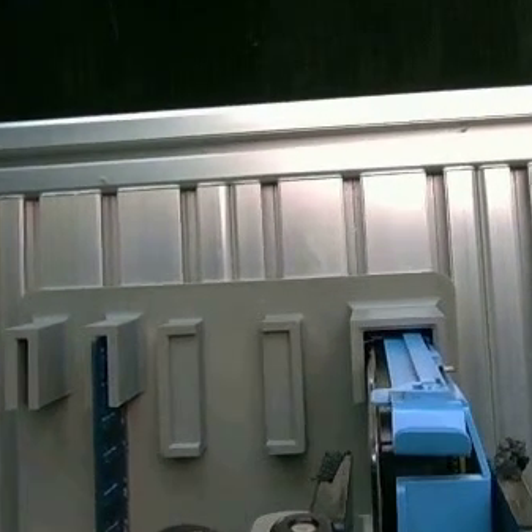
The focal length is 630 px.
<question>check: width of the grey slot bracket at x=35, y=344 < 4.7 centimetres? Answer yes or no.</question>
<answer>yes</answer>
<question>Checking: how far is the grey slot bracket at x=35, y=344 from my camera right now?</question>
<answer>I'd estimate 10.6 inches.</answer>
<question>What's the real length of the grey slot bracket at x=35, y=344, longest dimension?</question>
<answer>1.5 inches, roughly.</answer>
